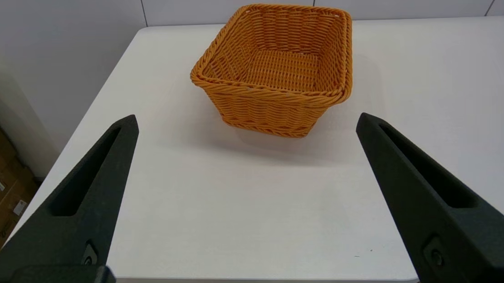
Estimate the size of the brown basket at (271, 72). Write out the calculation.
Real size ≈ 19.3 cm
Edge pixels: (195, 65), (351, 74)
Size in pixels = √((351 − 195)² + (74 − 65)²) = 156 px
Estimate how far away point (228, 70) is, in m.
0.45
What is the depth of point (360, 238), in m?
0.29
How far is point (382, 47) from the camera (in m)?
0.58
